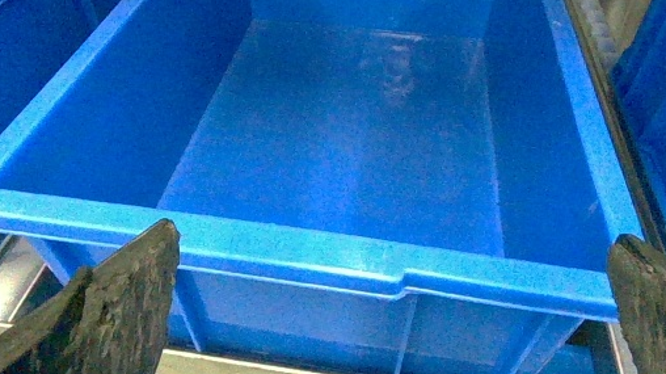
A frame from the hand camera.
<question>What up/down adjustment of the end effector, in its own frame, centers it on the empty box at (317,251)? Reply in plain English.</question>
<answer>In the tool frame, the empty box at (317,251)'s up/down displacement from the approach line is 10.0 cm down.</answer>
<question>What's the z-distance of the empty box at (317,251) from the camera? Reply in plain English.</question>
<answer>The camera sees the empty box at (317,251) at a depth of 23.9 cm.</answer>
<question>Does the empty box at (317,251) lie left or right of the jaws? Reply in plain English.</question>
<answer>The side of the gripper that the empty box at (317,251) is on is the left.</answer>
